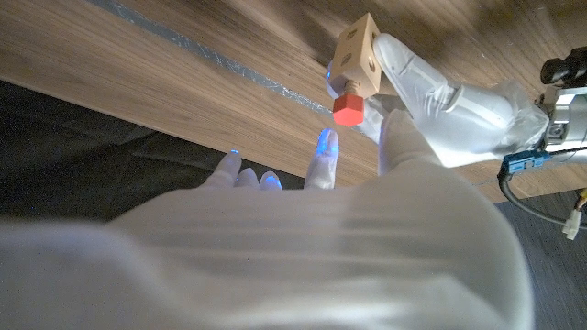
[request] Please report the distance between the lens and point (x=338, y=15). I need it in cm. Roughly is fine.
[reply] 23 centimetres
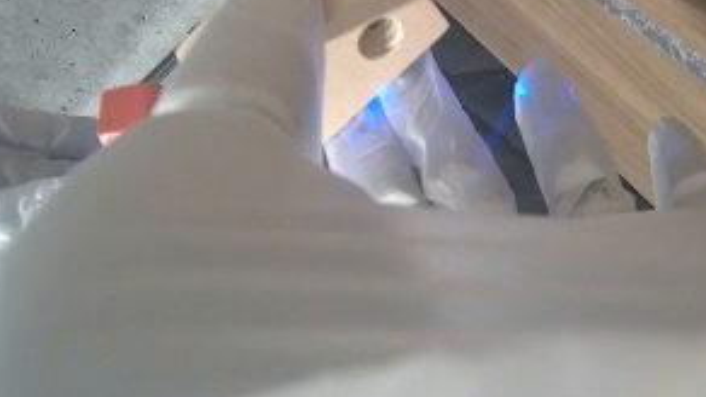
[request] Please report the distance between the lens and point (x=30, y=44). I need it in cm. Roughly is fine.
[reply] 84 centimetres
